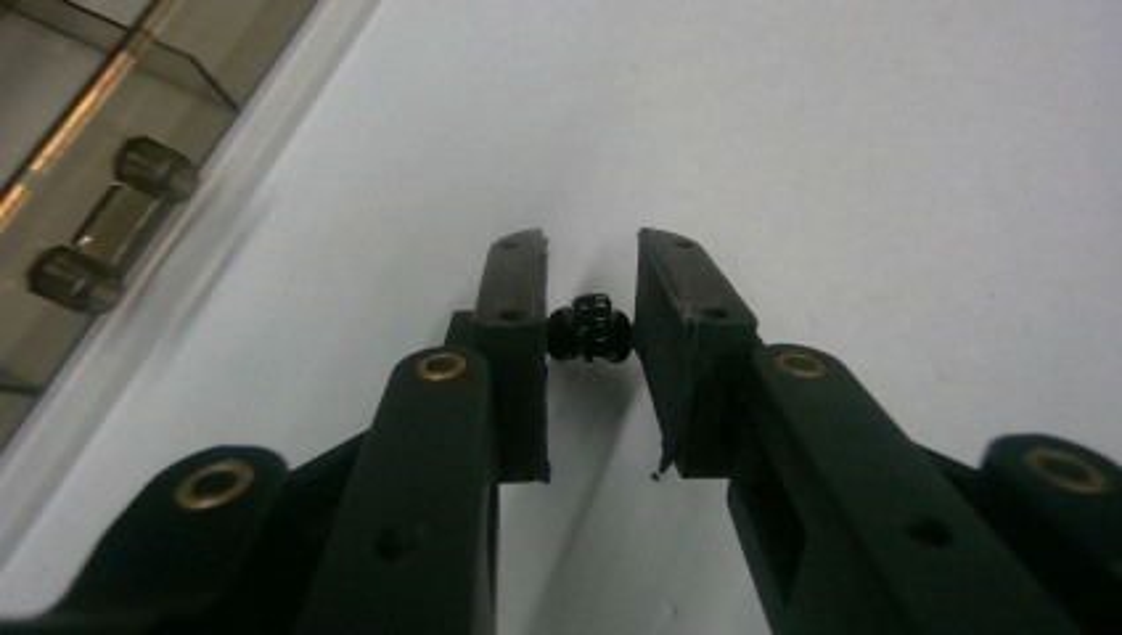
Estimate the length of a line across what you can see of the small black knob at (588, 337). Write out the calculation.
Actual span: about 1.2 cm
Opposite edges: (588, 295), (588, 361)
Span in the image = 361 - 295 = 66 px
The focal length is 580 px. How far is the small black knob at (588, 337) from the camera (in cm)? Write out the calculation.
Distance = focal length * actual span / span in the image = 580 * 1.2 / 66 = 10.5 cm
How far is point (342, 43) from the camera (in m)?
0.136
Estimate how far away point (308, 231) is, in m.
0.124
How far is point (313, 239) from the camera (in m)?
0.124
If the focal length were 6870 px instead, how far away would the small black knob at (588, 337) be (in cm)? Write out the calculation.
Distance = focal length * actual span / span in the image = 6870 * 1.2 / 66 = 124.9 cm
